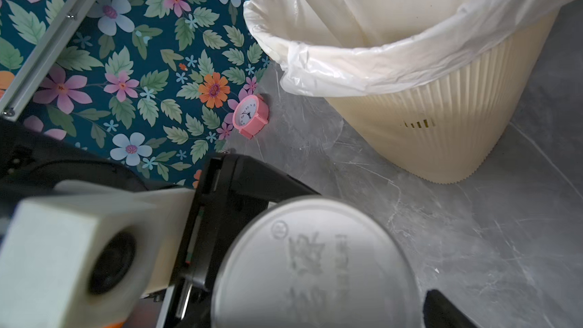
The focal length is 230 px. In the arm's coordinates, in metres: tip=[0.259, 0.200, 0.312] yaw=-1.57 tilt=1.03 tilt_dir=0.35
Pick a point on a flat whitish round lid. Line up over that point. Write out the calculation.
Flat whitish round lid: at (314, 292)
Going straight down, the gripper lands at: (320, 303)
Offset right in the image ≈ 0.012 m (measured parallel to the ground, though from here the point appears left of the landing spot)
Offset up in the image ≈ 0.003 m
Image right, in the arm's axes = (cos(yaw), sin(yaw)) = (cos(-1.57), sin(-1.57)) = (0.001, -1.000)
Image up, in the arm's axes = (-sin(yaw), cos(yaw)) = (1.000, 0.001)
Move = offset right × image right + offset up × image up = 0.012 × (0.001, -1.000) + 0.003 × (1.000, 0.001) = (0.003, -0.012) m
New position = tip + move = (0.259, 0.200) + (0.003, -0.012) = (0.262, 0.188) m
Length of the move = √(0.003² + (-0.012)²) = 0.012 m
Lined up to begin with (within 0.02 m)? 0.012 < 0.02, so yes
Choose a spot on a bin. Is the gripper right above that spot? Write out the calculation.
Bin: at (441, 143)
Going straight down, the gripper lands at: (320, 303)
Offset right in the image ≈ 0.062 m
Offset up in the image ≈ 0.130 m
Image right, in the arm's axes = (cos(yaw), sin(yaw)) = (cos(-1.57), sin(-1.57)) = (0.001, -1.000)
Image up, in the arm's axes = (-sin(yaw), cos(yaw)) = (1.000, 0.001)
Move = offset right × image right + offset up × image up = 0.062 × (0.001, -1.000) + 0.130 × (1.000, 0.001) = (0.130, -0.062) m
New position = tip + move = (0.259, 0.200) + (0.130, -0.062) = (0.389, 0.138) m
Length of the move = √(0.130² + (-0.062)²) = 0.144 m
Lined up (within 0.02 m)? 0.144 ≥ 0.02, so no
